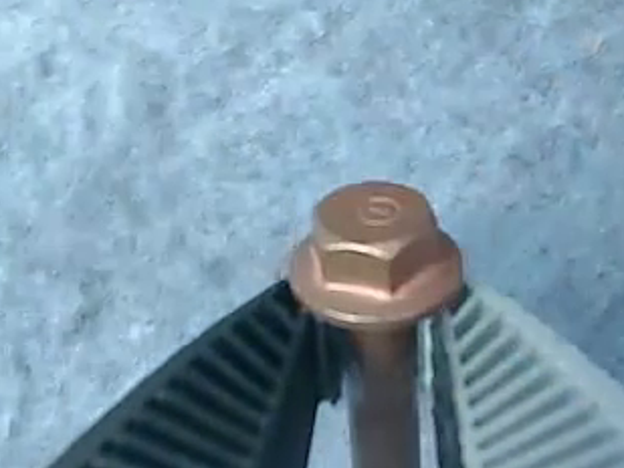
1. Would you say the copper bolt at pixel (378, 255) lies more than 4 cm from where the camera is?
yes
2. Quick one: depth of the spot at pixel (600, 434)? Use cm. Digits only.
8.7
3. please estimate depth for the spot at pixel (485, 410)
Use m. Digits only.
0.096
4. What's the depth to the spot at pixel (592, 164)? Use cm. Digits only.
17.3
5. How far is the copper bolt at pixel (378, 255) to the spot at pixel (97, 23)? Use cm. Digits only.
9.6
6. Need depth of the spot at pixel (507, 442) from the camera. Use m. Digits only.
0.091
